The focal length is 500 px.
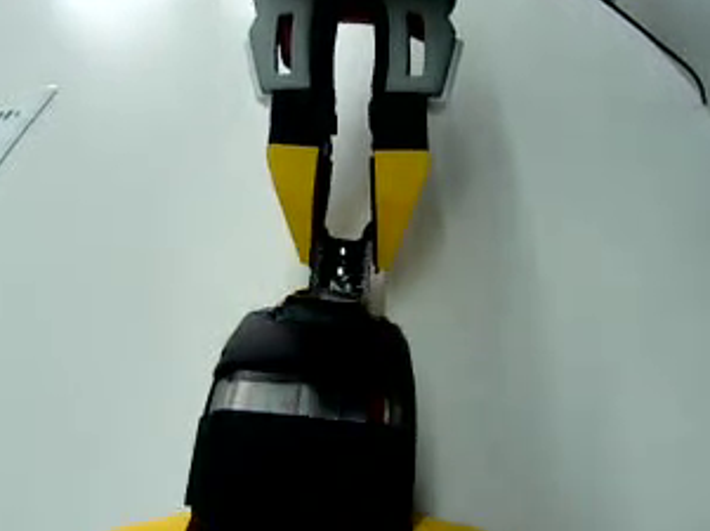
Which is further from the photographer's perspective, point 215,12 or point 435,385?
point 215,12

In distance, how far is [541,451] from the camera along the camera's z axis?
0.169m

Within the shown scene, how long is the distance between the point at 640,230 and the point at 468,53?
0.678 ft

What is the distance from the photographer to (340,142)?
282 mm

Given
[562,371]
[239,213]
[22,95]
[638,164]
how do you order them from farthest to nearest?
[22,95]
[638,164]
[239,213]
[562,371]

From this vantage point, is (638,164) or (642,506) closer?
(642,506)

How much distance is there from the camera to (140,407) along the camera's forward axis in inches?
6.85

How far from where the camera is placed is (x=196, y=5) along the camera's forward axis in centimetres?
43.8

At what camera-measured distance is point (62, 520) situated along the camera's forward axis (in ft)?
0.462

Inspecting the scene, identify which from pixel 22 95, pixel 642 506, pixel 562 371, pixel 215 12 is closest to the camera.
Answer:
pixel 642 506

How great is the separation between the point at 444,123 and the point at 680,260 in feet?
0.540

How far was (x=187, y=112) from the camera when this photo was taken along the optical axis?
0.302 metres

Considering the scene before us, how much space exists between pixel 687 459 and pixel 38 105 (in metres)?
0.467

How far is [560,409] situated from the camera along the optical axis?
0.181 meters

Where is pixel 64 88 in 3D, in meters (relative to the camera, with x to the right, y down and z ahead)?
(-0.231, -0.147, 0.334)

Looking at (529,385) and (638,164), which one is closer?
(529,385)

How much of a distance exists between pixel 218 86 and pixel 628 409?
315 millimetres

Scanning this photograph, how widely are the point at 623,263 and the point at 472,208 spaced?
3.38 inches

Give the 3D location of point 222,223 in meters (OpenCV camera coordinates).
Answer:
(-0.065, -0.021, 0.238)

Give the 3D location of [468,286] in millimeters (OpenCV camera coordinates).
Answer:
(51, 9, 218)

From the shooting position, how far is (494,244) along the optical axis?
235mm

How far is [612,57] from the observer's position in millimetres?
404

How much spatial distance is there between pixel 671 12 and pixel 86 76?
2.284 metres
